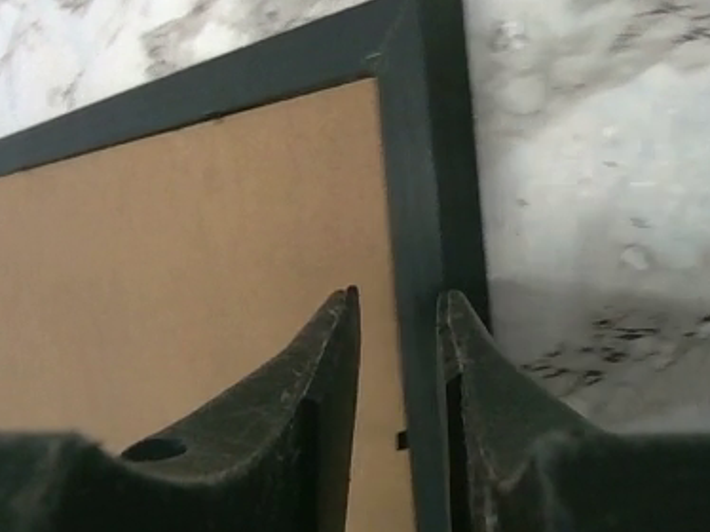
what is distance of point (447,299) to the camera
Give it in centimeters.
14 cm
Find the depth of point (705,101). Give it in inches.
5 in
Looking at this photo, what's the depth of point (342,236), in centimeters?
18 cm
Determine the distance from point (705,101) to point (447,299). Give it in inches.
2 in
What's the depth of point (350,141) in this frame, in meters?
0.17 m
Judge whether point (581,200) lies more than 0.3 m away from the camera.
no
